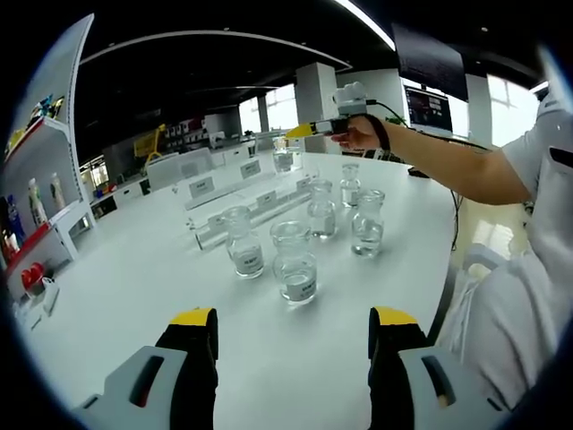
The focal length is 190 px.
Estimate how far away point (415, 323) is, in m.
0.07
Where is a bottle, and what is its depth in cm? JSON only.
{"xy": [243, 245], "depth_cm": 22.7}
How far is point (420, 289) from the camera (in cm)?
18.5
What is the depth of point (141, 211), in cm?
58.7
